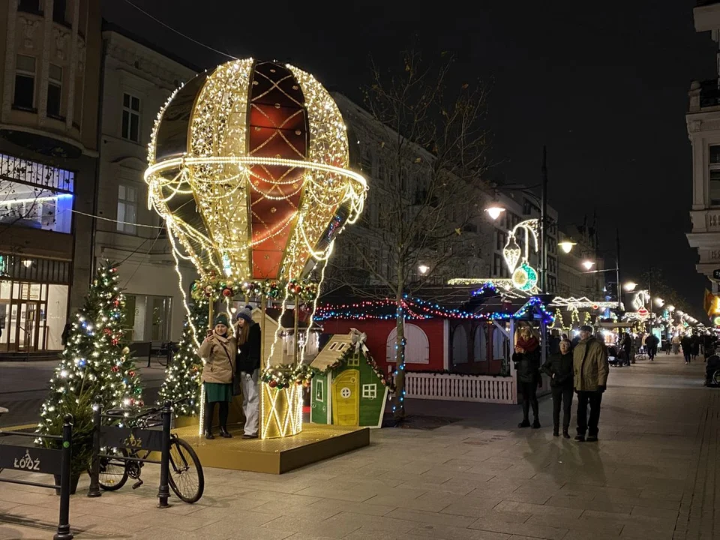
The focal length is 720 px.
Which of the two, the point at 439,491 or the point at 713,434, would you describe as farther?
the point at 713,434

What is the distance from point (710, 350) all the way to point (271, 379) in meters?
27.3

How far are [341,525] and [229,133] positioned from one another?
5635 millimetres

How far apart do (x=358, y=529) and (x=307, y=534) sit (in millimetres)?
471

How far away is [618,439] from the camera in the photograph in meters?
11.8

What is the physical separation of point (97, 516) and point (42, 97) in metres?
21.7

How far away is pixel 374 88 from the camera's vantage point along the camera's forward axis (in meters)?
14.3

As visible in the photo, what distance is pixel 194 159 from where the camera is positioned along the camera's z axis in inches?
384

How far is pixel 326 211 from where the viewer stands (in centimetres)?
1074

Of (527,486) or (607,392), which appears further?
(607,392)

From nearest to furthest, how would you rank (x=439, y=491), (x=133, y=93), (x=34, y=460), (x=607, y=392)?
(x=34, y=460), (x=439, y=491), (x=607, y=392), (x=133, y=93)

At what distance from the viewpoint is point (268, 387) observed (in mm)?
10000

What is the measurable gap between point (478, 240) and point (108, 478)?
44787mm

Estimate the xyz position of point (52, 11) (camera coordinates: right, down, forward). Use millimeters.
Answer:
(-10783, -9071, 25219)

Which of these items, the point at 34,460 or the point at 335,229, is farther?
the point at 335,229

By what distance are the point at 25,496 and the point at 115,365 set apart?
1587 millimetres

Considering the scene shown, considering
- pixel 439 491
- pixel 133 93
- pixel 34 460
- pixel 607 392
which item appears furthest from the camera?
pixel 133 93

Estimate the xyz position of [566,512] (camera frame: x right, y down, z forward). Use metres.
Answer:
(2.01, 2.36, 6.99)

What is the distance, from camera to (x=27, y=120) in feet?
80.4

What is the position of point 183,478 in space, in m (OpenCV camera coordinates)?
(-1.82, 2.15, 7.41)

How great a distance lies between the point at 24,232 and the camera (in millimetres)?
25594

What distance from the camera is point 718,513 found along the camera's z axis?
7.13 metres

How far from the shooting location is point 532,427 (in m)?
13.0
